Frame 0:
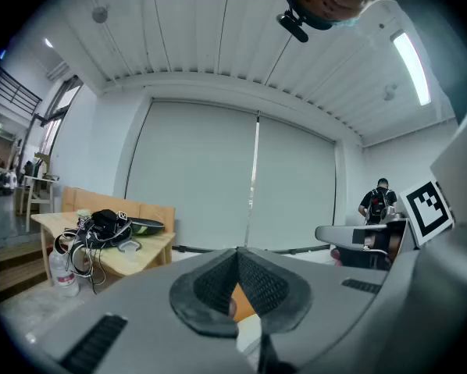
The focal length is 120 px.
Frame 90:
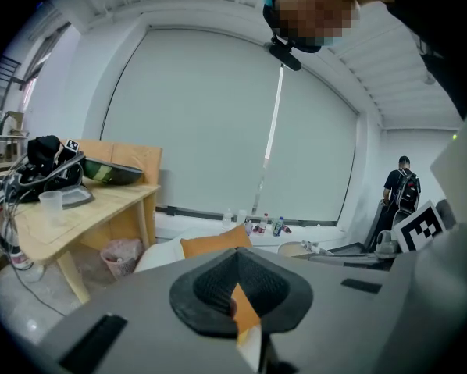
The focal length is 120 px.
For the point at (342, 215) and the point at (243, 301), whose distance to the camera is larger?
point at (342, 215)
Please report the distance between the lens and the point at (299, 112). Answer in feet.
3.8
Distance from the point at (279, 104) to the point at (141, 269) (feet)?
5.7
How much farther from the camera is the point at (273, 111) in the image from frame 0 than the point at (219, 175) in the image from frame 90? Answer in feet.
2.1
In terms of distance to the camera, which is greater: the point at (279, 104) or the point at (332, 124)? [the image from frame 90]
point at (332, 124)
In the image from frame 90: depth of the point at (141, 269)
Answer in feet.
1.3
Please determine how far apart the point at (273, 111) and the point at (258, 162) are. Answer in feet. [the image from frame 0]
3.2
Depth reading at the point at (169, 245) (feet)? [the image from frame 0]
3.6
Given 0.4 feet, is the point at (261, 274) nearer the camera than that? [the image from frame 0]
yes
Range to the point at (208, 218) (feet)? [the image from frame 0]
4.8
